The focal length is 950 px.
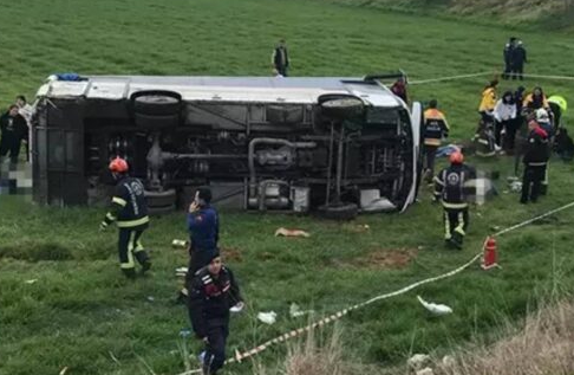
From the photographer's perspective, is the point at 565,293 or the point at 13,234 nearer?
the point at 565,293

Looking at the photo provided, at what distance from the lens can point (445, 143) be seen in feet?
67.7

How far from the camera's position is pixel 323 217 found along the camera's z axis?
603 inches

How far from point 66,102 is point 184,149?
1.96m

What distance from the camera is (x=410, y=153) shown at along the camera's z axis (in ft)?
51.1

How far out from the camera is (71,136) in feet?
48.9

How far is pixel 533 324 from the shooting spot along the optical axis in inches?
385

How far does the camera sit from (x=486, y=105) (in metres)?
20.4

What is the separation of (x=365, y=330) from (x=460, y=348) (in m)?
1.26

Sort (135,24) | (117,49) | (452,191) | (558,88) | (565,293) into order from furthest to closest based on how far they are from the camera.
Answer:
(135,24) → (117,49) → (558,88) → (452,191) → (565,293)

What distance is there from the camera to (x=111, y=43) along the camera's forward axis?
36.6 metres

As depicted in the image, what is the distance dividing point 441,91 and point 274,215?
13.4 meters

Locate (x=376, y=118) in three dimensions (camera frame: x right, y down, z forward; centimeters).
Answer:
(144, -111, 1535)

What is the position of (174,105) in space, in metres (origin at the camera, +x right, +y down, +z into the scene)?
(-1.72, -1.25, 14.53)

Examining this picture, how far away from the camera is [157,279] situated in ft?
40.5

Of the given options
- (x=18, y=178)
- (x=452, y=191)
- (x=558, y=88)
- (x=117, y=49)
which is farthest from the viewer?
(x=117, y=49)

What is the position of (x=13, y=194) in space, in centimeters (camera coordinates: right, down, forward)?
(-461, 12, 1605)

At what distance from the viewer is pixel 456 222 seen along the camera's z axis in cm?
1403

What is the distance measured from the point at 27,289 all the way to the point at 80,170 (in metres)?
3.68

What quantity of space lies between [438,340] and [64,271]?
5.08 m

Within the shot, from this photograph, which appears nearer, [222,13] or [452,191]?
[452,191]

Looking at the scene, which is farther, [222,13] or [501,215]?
[222,13]

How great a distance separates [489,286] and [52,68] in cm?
2159
